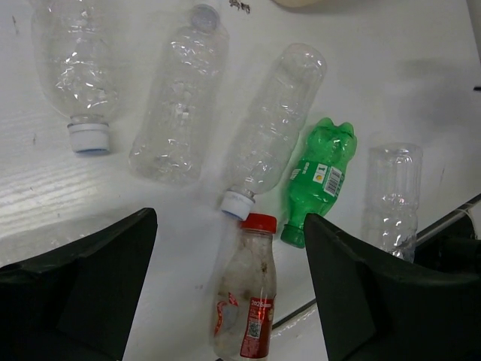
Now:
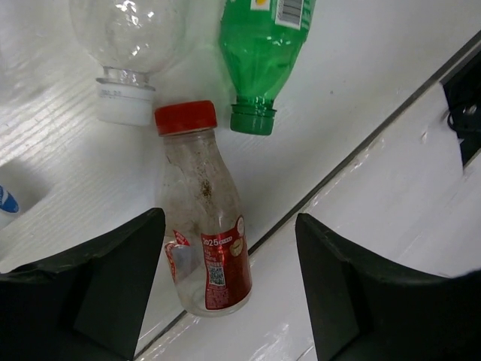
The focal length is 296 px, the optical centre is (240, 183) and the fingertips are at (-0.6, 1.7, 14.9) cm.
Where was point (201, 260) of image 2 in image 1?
[243, 318]
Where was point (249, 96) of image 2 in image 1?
[297, 222]
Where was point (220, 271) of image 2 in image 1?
[258, 326]
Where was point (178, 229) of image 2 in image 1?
[232, 291]
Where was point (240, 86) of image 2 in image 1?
[292, 215]
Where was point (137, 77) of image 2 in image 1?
[250, 193]
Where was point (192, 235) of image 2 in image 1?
[241, 298]
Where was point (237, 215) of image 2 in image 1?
[275, 292]
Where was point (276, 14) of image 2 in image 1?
[324, 186]
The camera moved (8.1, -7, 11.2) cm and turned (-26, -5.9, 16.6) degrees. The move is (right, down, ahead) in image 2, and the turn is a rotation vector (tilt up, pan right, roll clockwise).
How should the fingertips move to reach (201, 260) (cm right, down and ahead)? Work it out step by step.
Same point in image 1: (243, 318)
Lens distortion: small
Without the rotation = (243, 318) rotated by (26, 5.9, -16.6) degrees = (289, 167)
Shift in y = 167 - 260 = -93 px
Pixels from centre = 167 - 183 = -16 px
Depth = (focal length * move down - pixels from centre * move ahead) / shift = (296 * (-7) - (-16) * 11.2) / (-93) = (-2072 - (-179.2)) / (-93) = -1892.8 / (-93) = 20.4 cm
Right of the camera = (x - centre x) * depth / focal length = (201 - 240) * 20.4 / 296 = -2.7 cm
Down from the camera = (y - centre y) * depth / focal length = (260 - 183) * 20.4 / 296 = 5.3 cm
From the fingertips = (right, down, depth) - fingertips = (-2.7, 5.3, 20.4) - (-0.6, 1.7, 14.9) = (-2.1, 3.6, 5.5) cm
If I closed now, would that point be between the fingertips? no
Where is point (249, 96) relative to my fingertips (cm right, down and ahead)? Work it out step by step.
Same point in image 1: (297, 222)
Lens distortion: small
Without the rotation = (297, 222) rotated by (26, 5.9, -16.6) degrees = (323, 60)
Shift in x = 323 - 249 = 74 px
Pixels from centre = 323 - 240 = 83 px
Depth = (focal length * move right - pixels from centre * move ahead) / shift = (296 * 8.1 - 83 * 11.2) / 74 = (2397.6 - 929.6) / 74 = 1468 / 74 = 19.8 cm
Right of the camera = (x - centre x) * depth / focal length = (249 - 240) * 19.8 / 296 = 0.6 cm
Down from the camera = (y - centre y) * depth / focal length = (96 - 183) * 19.8 / 296 = -5.8 cm
From the fingertips = (right, down, depth) - fingertips = (0.6, -5.8, 19.8) - (-0.6, 1.7, 14.9) = (1.2, -7.5, 4.9) cm
If I closed now, would that point be between the fingertips? no
